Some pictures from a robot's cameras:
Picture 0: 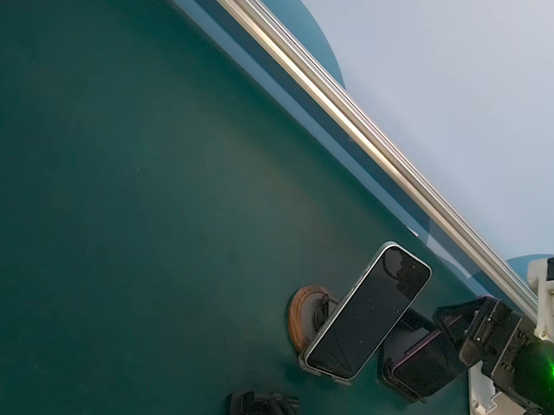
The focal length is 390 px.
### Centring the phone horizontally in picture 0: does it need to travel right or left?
Left.

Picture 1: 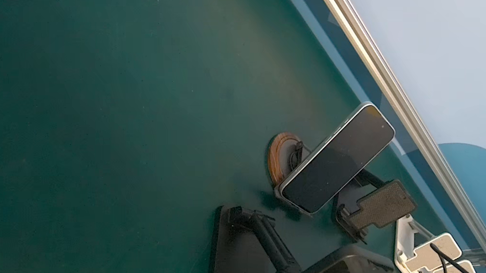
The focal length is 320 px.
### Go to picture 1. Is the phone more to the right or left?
Right.

